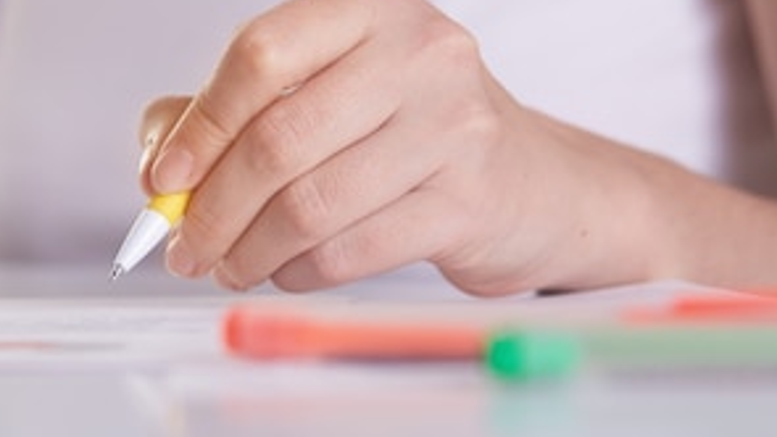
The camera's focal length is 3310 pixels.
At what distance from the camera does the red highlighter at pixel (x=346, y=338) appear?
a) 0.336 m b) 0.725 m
b
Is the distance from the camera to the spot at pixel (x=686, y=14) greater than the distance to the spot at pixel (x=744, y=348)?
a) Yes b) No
a
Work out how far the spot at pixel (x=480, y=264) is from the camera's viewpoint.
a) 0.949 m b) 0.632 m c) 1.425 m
a
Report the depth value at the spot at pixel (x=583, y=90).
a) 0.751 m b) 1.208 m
b
